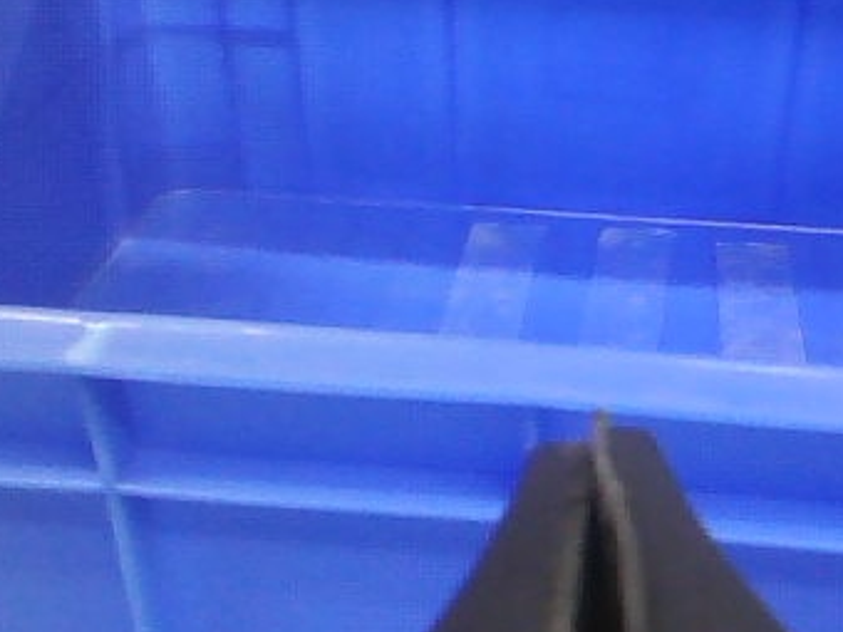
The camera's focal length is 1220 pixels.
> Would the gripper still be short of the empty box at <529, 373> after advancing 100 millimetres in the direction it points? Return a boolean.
false
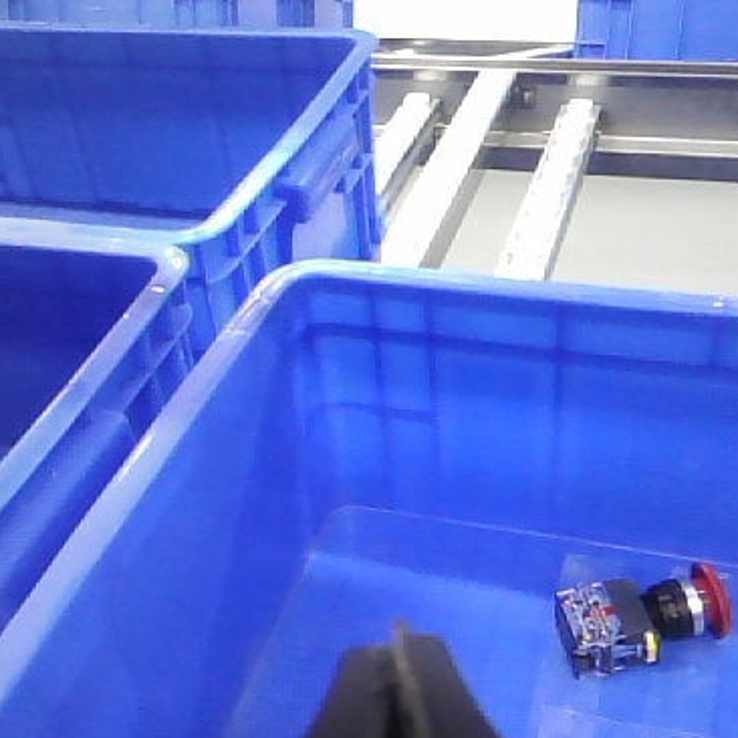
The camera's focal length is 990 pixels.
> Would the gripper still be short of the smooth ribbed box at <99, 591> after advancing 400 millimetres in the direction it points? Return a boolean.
false
